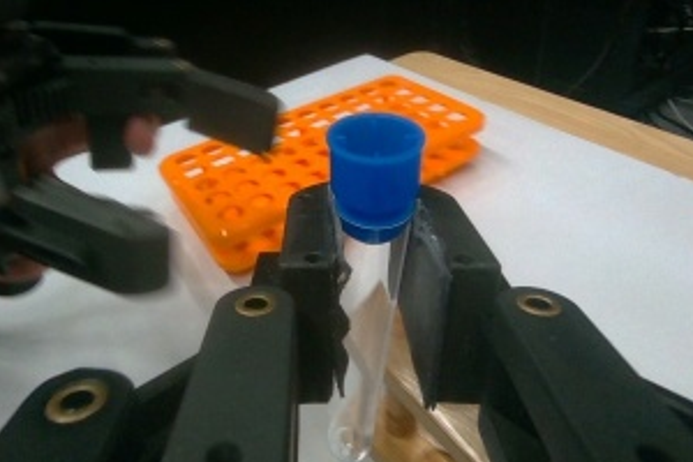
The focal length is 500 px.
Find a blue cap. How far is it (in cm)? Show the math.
Position in the image: (375, 139)
Endpoints: (375, 114), (375, 241)
Apparent span = 241 - 114 = 127 px
Real span ≈ 1.9 cm
Distance = focal length * real span / apparent span = 500 * 1.9 / 127 = 7.5 cm
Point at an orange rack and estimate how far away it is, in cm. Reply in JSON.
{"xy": [232, 183], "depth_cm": 36.2}
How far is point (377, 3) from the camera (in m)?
1.419
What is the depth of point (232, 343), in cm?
6.1
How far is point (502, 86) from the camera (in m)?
0.590
